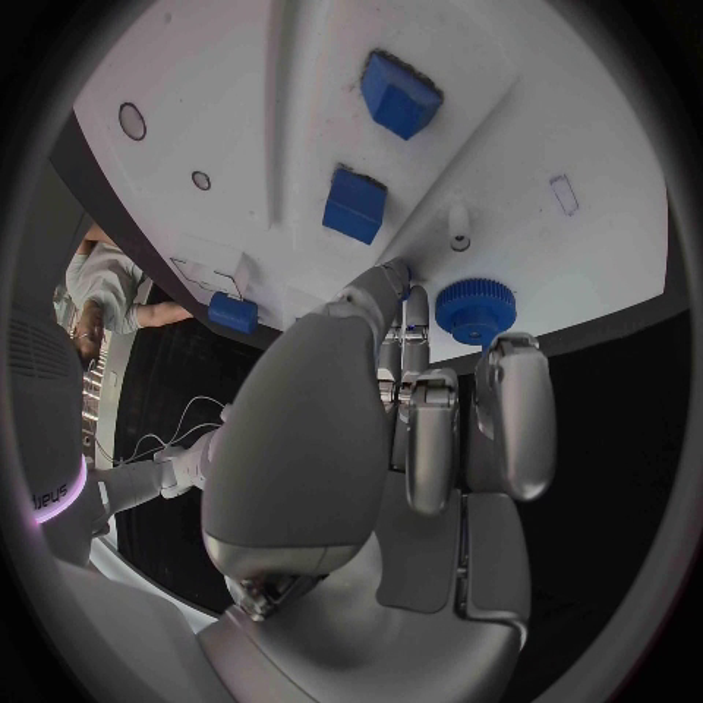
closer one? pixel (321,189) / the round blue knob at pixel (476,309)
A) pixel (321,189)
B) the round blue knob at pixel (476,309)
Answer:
A
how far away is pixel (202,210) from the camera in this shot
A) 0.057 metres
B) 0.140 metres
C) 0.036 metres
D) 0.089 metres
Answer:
D
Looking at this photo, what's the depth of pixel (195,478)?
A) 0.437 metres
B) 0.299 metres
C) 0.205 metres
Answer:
B
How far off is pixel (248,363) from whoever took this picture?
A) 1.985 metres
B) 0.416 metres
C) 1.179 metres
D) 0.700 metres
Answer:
C
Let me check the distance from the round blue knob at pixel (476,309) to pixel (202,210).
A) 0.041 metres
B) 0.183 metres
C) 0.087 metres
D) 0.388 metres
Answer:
B
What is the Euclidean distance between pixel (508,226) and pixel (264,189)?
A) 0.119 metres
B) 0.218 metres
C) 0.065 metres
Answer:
A
